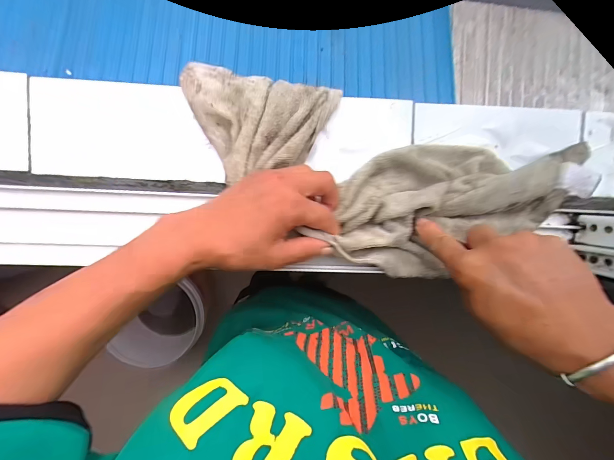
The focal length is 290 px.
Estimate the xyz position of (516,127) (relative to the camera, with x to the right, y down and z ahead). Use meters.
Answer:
(0.234, -0.114, 0.328)

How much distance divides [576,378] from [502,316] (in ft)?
0.167

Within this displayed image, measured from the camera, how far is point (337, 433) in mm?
178

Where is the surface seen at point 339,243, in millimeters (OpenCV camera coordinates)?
(30, 12, 273)

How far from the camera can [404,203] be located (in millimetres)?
286

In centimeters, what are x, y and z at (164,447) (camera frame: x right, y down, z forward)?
(-8.4, 12.9, 17.4)

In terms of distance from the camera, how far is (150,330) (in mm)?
1065

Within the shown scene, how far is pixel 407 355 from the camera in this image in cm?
29.9

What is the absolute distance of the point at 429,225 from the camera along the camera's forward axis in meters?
0.282

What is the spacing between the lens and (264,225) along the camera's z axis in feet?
0.743

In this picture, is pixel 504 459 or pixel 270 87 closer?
pixel 504 459

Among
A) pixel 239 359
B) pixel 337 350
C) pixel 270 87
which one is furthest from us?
pixel 270 87

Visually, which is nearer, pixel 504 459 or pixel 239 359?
pixel 504 459

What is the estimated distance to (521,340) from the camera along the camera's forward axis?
0.202 metres

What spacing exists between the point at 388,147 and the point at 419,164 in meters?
0.039

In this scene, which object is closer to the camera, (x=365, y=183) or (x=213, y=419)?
(x=213, y=419)

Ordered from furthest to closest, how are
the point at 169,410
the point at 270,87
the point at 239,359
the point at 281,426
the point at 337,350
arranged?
the point at 270,87 → the point at 337,350 → the point at 239,359 → the point at 169,410 → the point at 281,426

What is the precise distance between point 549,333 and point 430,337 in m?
0.808

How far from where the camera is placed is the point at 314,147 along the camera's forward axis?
1.045 feet

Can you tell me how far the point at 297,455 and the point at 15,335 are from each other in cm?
20.0

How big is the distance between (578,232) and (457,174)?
0.527ft

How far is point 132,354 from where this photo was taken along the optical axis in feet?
3.398

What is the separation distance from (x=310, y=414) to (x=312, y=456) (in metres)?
0.025
